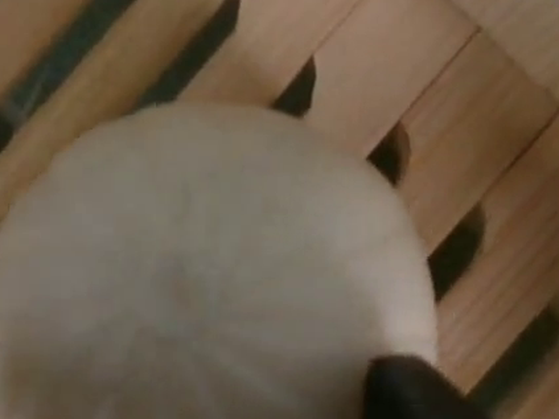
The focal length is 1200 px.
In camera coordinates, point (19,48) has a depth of 0.168 metres.
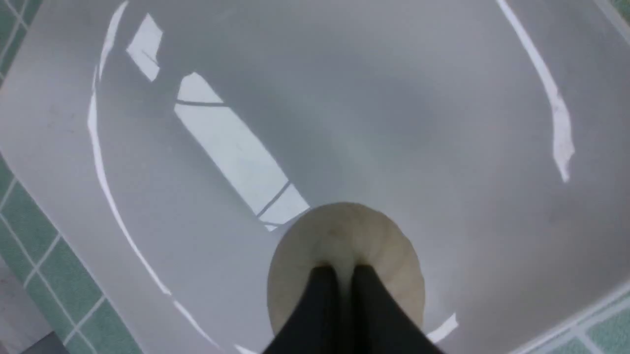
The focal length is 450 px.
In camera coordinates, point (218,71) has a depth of 0.203 metres.
